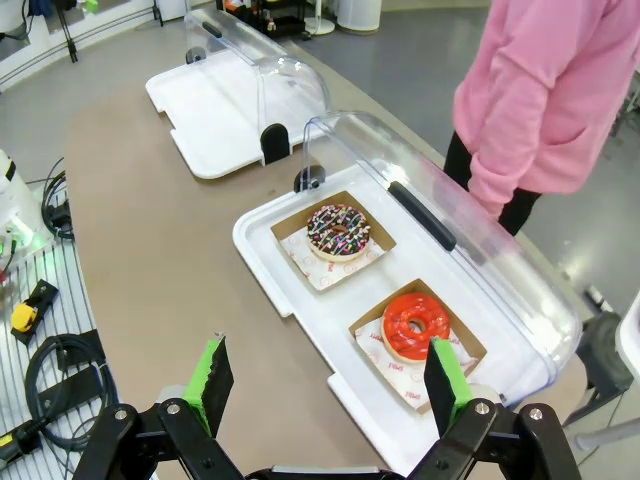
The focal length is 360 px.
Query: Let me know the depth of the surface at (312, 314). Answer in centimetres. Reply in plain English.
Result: The estimated depth of the surface at (312, 314) from the camera is 48.6 cm.
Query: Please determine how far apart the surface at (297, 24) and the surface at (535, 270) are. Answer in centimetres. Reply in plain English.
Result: The distance separating the surface at (297, 24) and the surface at (535, 270) is roughly 303.5 cm.
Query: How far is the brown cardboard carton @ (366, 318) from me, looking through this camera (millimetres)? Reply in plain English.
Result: The distance between the lens and the brown cardboard carton @ (366, 318) is 464 mm.
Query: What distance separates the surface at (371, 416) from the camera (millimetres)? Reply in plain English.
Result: Measured from the camera, the surface at (371, 416) is 400 mm away.
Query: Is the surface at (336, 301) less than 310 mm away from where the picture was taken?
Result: no
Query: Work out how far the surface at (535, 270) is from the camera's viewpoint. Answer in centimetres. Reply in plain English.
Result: The camera sees the surface at (535, 270) at a depth of 33.6 cm.
